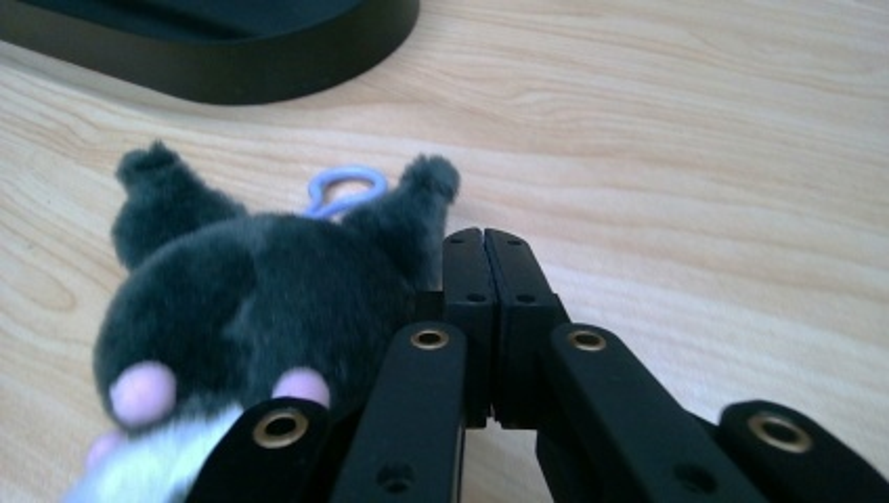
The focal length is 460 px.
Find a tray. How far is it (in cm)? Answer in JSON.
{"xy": [261, 49], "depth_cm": 17.7}
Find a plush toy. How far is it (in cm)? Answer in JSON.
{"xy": [252, 304], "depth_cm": 9.1}
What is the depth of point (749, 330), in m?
0.135
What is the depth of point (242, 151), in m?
0.182
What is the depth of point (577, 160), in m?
0.175
